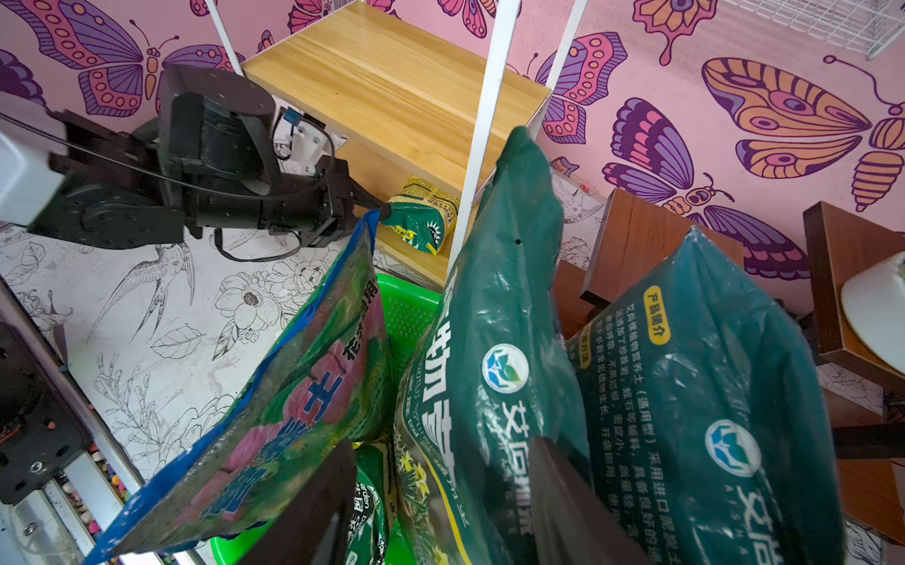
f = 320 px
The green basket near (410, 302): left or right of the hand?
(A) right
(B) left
(B)
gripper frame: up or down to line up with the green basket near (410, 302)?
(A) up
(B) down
(B)
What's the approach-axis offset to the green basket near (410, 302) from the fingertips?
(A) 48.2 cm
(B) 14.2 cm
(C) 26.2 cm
(C)
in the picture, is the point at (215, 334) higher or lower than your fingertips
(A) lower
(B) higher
(B)
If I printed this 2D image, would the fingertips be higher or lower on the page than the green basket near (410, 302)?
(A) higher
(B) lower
(B)
